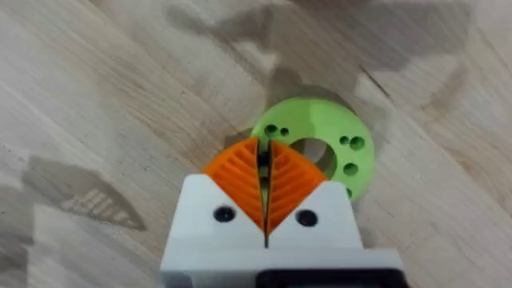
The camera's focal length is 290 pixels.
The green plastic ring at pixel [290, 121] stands 0.027 meters high.
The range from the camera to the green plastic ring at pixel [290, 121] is 0.194 meters.
